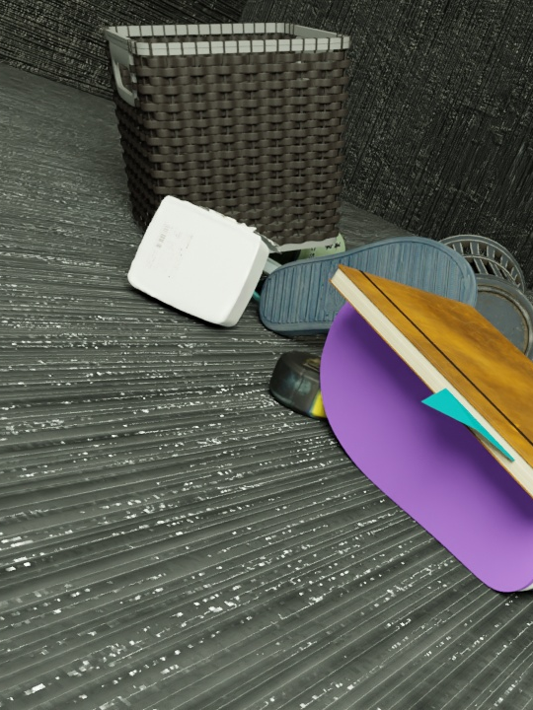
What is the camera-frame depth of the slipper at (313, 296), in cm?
90.8
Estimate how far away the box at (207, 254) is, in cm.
90.4
